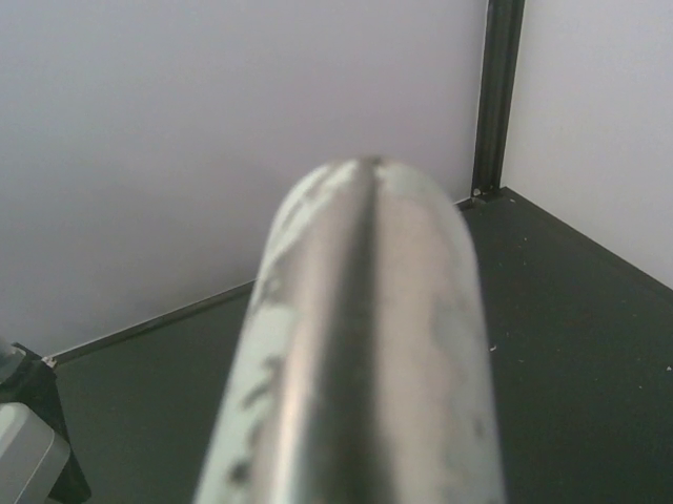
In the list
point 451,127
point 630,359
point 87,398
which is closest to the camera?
point 630,359

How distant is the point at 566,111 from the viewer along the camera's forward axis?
1.622 ft

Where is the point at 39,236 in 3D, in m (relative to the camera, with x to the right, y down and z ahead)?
(-0.280, -0.014, 0.445)

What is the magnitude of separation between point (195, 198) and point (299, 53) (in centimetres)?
18.4

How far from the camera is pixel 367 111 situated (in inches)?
20.49

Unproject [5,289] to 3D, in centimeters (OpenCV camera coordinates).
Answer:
(-31.9, 3.6, 45.8)

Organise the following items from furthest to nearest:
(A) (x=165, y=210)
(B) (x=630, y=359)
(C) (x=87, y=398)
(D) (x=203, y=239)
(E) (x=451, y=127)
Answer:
(E) (x=451, y=127) → (D) (x=203, y=239) → (A) (x=165, y=210) → (C) (x=87, y=398) → (B) (x=630, y=359)

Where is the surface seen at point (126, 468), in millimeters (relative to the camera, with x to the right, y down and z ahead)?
(-157, 163, 348)

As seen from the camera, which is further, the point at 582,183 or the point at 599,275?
the point at 582,183

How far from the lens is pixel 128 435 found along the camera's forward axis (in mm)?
372

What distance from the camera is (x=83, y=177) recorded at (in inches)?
17.09

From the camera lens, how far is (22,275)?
45.7 centimetres

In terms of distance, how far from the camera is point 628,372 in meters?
0.362

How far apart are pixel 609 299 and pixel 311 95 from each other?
1.200 ft

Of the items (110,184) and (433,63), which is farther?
(433,63)

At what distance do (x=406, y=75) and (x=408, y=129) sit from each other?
6.6cm

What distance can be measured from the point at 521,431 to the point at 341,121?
1.183 ft

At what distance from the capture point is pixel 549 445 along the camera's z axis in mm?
322

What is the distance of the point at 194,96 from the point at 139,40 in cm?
6.2

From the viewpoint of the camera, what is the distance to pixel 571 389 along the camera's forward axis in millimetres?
357

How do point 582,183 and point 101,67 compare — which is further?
point 582,183

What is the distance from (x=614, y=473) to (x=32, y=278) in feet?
1.748

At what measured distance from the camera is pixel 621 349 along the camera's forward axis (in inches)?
14.95
